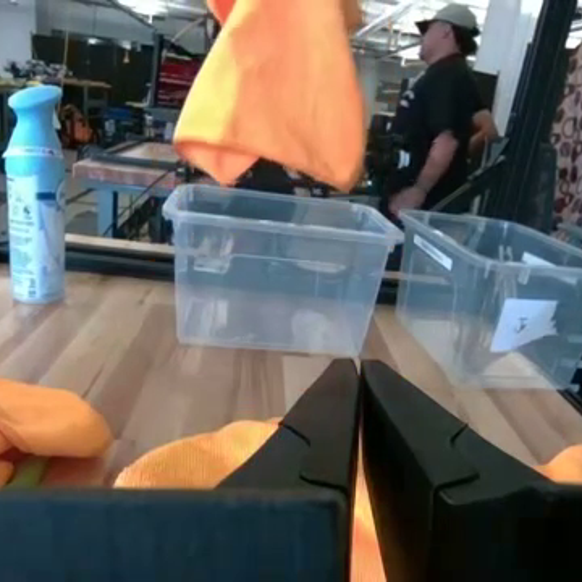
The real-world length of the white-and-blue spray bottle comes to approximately 241 millimetres.
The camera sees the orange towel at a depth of 321 millimetres.
